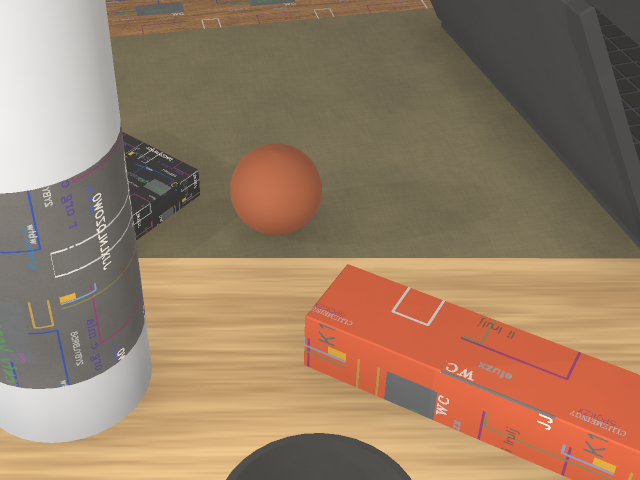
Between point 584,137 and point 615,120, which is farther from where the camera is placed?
point 584,137

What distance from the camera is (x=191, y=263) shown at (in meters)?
0.590

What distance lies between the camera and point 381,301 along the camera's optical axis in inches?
20.29

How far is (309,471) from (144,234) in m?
0.262

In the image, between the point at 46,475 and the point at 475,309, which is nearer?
the point at 46,475

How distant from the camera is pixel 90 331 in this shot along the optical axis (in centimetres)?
45.0

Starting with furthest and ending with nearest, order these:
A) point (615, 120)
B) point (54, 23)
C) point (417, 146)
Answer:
1. point (417, 146)
2. point (615, 120)
3. point (54, 23)

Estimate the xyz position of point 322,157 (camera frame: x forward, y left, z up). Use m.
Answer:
(0.677, -0.002, 0.056)

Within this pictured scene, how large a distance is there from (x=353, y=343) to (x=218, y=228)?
154 millimetres

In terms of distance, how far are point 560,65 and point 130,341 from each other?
0.273 metres

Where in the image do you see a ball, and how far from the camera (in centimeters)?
(276,189), 57.5 centimeters

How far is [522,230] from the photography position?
0.623 m

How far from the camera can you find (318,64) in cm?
77.1

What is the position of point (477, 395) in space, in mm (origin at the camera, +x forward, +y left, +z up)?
(476, -76, -75)

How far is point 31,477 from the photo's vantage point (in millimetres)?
472

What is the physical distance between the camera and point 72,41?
1.200ft

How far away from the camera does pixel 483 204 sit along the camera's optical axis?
2.106 feet

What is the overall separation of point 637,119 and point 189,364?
14.60 inches
